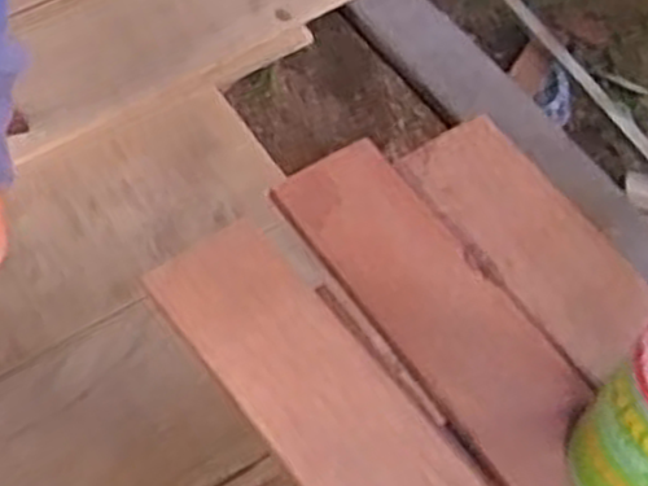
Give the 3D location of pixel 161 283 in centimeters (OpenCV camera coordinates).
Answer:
(-7.8, 1.9, 48.5)

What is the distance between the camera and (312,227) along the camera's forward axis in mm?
528

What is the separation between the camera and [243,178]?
1004 millimetres

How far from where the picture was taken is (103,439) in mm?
861

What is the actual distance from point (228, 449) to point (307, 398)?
407 mm

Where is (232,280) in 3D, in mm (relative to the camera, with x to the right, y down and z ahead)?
(-44, 18, 489)

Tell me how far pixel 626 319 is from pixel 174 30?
0.750m

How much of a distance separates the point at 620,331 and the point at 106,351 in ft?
1.748

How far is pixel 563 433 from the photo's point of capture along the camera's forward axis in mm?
481

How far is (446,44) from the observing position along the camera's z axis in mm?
1171

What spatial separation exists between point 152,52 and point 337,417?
72.6 cm

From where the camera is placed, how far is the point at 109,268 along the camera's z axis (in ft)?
3.094

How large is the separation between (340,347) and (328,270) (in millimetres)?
54

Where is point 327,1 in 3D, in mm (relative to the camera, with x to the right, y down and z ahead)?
(3, -273, 1153)

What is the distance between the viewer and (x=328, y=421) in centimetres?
45.8

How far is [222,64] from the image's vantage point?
1.098 metres

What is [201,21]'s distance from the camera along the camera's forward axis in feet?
3.699
